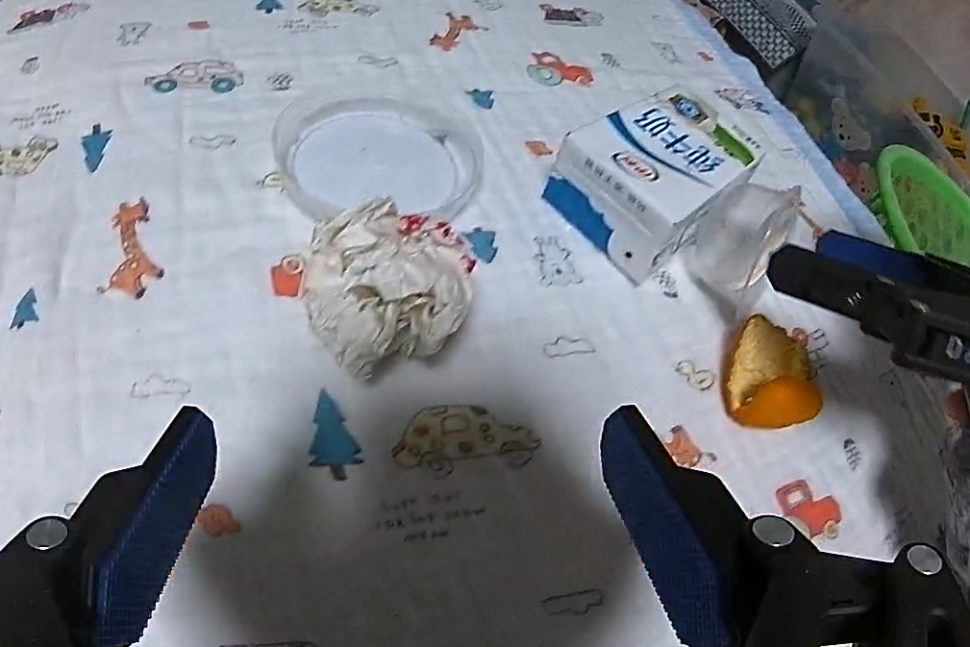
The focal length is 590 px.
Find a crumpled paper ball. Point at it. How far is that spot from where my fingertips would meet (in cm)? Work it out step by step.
Where the fingertips would meet: pixel (402, 414), depth ~ 13.1 cm
Crumpled paper ball: pixel (387, 284), depth ~ 18.1 cm
Forward = object depth - fingertip depth = 18.1 - 13.1 = 5.0 cm
Right of the fingertips ~ -0.5 cm
Down from the fingertips ~ -2.7 cm
Distance = sqrt(forward**2 + right**2 + down**2) = sqrt(5.0**2 + (-0.5)**2 + (-2.7)**2) = 5.7 cm
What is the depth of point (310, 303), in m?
0.191
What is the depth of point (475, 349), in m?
0.224
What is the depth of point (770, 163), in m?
0.333
